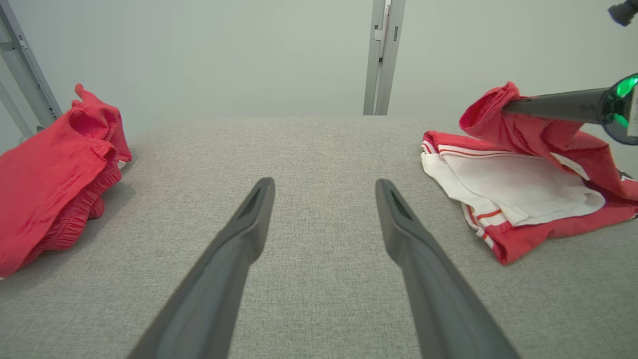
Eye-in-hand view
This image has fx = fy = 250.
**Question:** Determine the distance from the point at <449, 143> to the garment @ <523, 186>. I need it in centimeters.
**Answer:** About 9.5 cm

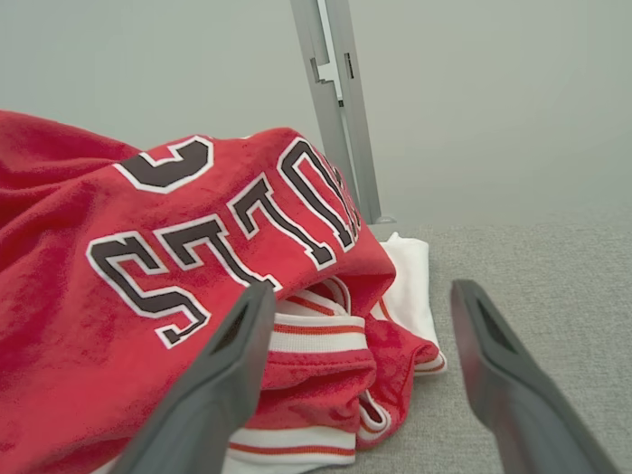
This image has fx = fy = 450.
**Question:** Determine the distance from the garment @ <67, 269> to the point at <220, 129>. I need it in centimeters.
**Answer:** About 60.1 cm

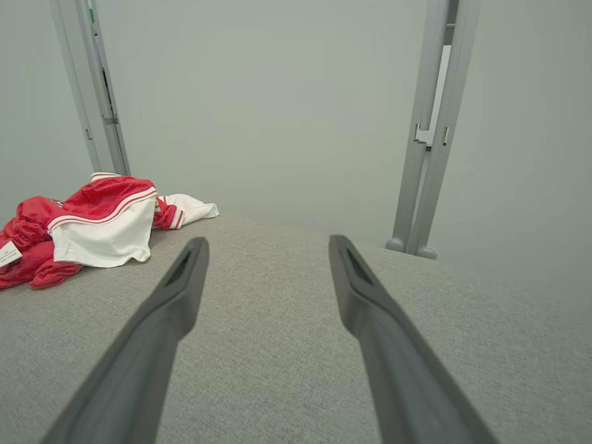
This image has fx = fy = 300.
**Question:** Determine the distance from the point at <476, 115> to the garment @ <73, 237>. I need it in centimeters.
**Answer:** About 70.4 cm

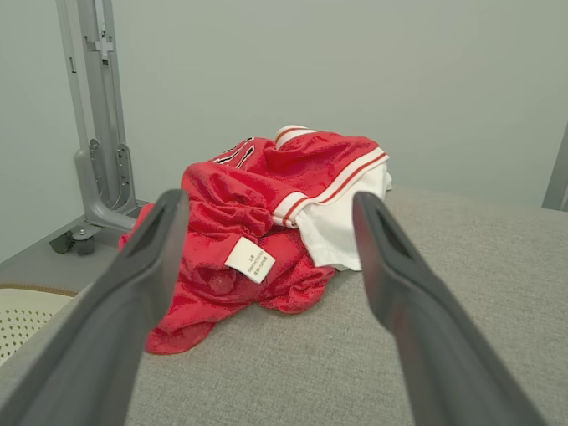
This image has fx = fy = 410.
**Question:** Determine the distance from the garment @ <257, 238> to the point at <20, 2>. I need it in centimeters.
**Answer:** About 79.7 cm

